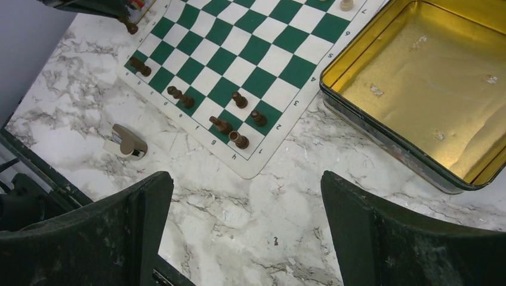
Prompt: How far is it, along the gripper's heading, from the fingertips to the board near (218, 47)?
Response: around 28.1 cm

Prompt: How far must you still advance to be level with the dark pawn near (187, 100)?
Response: around 19.9 cm

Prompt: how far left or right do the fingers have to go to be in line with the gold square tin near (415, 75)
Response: 18.3 cm right

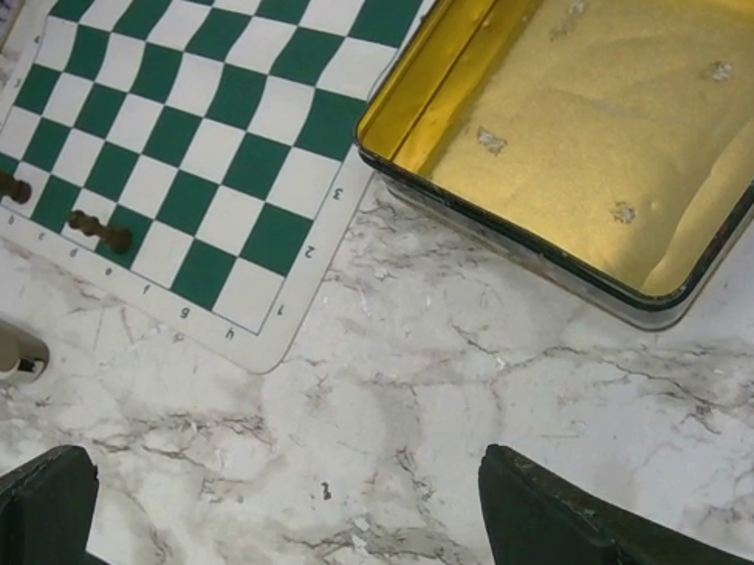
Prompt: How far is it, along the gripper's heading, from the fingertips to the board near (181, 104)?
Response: around 34.6 cm

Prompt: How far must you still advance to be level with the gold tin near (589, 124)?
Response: around 22.5 cm

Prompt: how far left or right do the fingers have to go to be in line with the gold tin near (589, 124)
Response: 14.5 cm right

